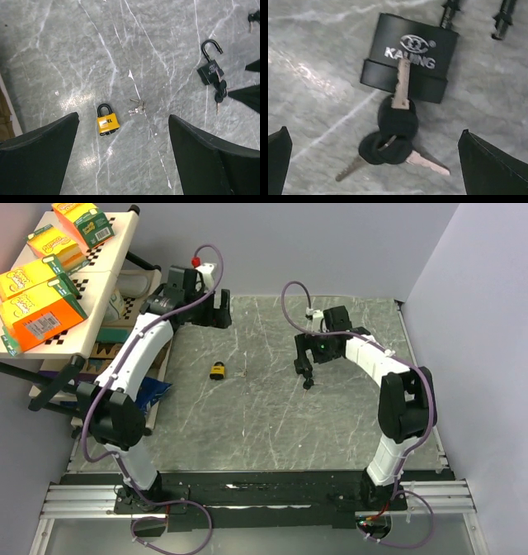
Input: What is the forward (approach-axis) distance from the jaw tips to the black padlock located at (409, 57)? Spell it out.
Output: six centimetres
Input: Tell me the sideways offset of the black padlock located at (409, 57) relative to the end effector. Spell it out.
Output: right: two centimetres
